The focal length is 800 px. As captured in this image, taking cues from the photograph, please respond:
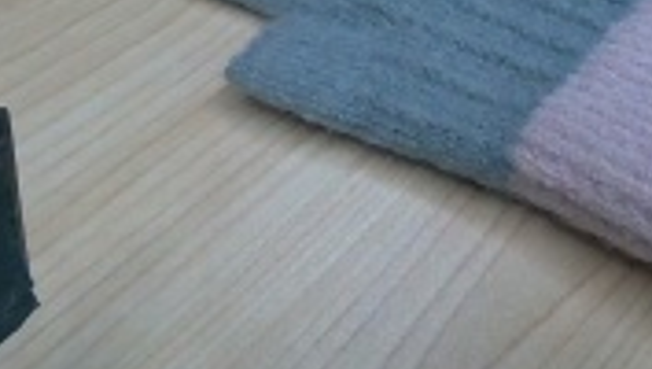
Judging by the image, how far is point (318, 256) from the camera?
0.491 ft

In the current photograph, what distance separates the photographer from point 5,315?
0.09m

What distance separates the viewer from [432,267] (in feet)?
0.48

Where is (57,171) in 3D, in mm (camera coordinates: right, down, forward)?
(-56, -3, 168)

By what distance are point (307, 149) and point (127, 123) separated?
0.136 feet

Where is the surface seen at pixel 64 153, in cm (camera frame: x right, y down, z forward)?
(-5.6, -0.7, 17.1)

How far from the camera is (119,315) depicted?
144 mm

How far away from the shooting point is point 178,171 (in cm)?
16.6

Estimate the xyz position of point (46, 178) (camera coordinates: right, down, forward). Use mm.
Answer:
(-58, -1, 167)

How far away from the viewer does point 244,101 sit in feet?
0.58

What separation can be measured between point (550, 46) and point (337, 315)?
7.3 centimetres

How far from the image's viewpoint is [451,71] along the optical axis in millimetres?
166

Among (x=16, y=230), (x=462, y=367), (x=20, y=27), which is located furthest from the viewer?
(x=20, y=27)

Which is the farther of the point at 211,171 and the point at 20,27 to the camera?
the point at 20,27

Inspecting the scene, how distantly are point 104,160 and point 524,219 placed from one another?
0.09m

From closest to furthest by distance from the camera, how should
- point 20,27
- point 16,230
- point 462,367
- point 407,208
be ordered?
point 16,230 → point 462,367 → point 407,208 → point 20,27

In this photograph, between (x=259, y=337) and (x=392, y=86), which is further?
(x=392, y=86)

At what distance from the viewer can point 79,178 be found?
16.6cm

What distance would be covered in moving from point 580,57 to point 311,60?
0.185 ft

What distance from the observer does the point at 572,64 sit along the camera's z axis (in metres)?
0.16

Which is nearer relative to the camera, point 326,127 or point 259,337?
point 259,337

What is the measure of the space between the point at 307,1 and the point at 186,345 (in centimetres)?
8.9

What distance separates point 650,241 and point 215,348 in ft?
0.25
